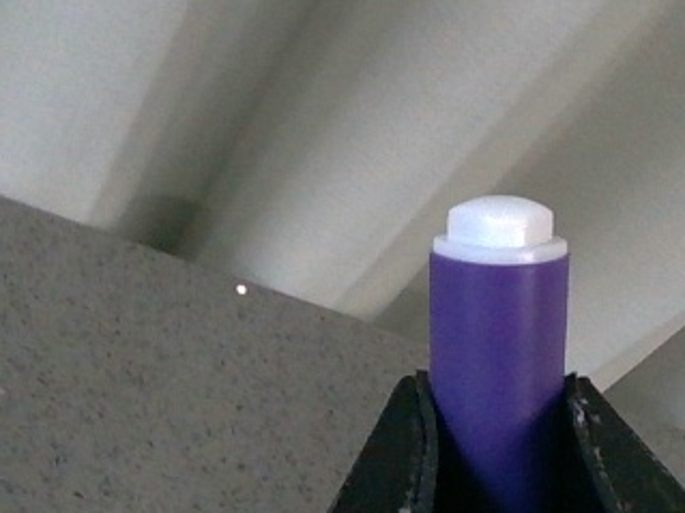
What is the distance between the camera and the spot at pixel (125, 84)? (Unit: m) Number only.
0.336
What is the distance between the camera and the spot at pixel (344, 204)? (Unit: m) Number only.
0.391
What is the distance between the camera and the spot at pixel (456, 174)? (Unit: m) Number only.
0.368
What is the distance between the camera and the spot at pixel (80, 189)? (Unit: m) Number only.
0.380
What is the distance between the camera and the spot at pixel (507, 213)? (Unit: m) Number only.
0.089
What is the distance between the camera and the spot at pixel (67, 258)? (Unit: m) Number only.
0.373
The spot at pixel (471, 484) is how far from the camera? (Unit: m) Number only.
0.089
